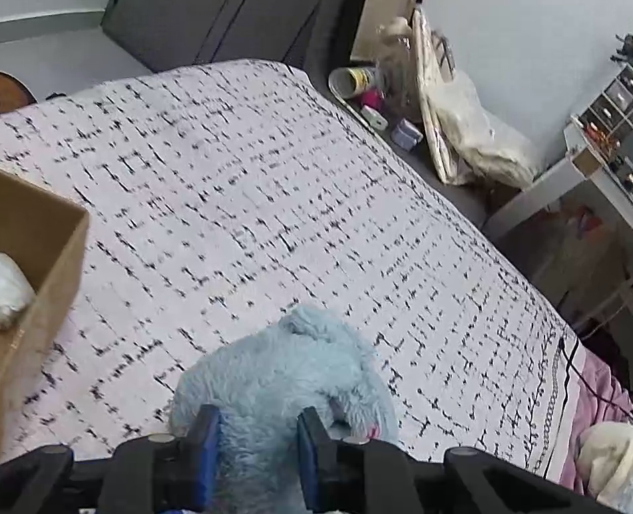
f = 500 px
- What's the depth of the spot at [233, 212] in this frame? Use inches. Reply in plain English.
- The spot at [233, 212] is at a depth of 18.7 inches.
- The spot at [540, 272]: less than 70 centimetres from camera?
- no
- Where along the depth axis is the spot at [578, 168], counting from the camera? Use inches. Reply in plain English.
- Measured from the camera, the spot at [578, 168] is 27.2 inches away.
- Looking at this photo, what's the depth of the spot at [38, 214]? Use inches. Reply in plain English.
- Along the camera's viewing axis, the spot at [38, 214] is 10.5 inches out.
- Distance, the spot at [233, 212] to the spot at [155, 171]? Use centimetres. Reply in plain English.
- Between the spot at [233, 212] and the spot at [155, 171], the distance is 8.9 centimetres.
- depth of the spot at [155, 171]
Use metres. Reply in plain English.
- Looking through the camera, the spot at [155, 171] is about 0.470 metres away.
